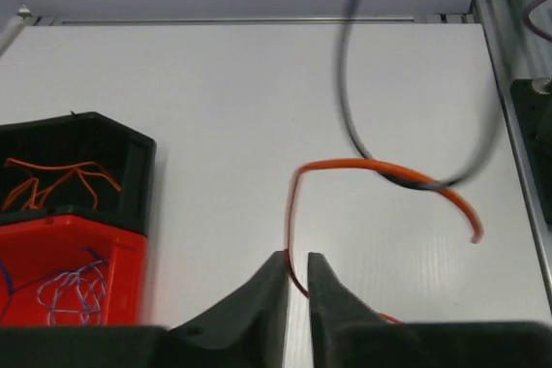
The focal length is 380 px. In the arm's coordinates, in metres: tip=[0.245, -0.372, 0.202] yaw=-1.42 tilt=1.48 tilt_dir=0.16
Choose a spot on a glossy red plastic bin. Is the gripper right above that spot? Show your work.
Glossy red plastic bin: at (42, 250)
Going straight down, the gripper lands at: (325, 366)
Gap right in the picture ≈ -0.237 m
Gap up in the picture ≈ 0.085 m
Picture right, in the arm's axes = (cos(yaw), sin(yaw)) = (cos(-1.42), sin(-1.42)) = (0.150, -0.989)
Picture up, in the arm's axes = (-sin(yaw), cos(yaw)) = (0.989, 0.150)
Move = gap right × picture right + gap up × picture up = -0.237 × (0.150, -0.989) + 0.085 × (0.989, 0.150) = (0.049, 0.247) m
Goal = tip + move = (0.245, -0.372) + (0.049, 0.247) = (0.294, -0.125) m
Distance to move = √(0.049² + 0.247²) = 0.252 m
Lined up (within 0.02 m)? 0.252 ≥ 0.02, so no
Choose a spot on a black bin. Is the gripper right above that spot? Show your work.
Black bin: at (107, 190)
Going straight down, the gripper lands at: (325, 366)
Gap right in the picture ≈ -0.231 m
Gap up in the picture ≈ 0.180 m
Picture right, in the arm's axes = (cos(yaw), sin(yaw)) = (cos(-1.42), sin(-1.42)) = (0.150, -0.989)
Picture up, in the arm's axes = (-sin(yaw), cos(yaw)) = (0.989, 0.150)
Move = gap right × picture right + gap up × picture up = -0.231 × (0.150, -0.989) + 0.180 × (0.989, 0.150) = (0.143, 0.255) m
Goal = tip + move = (0.245, -0.372) + (0.143, 0.255) = (0.388, -0.117) m
Distance to move = √(0.143² + 0.255²) = 0.292 m
Lined up (within 0.02 m)? 0.292 ≥ 0.02, so no
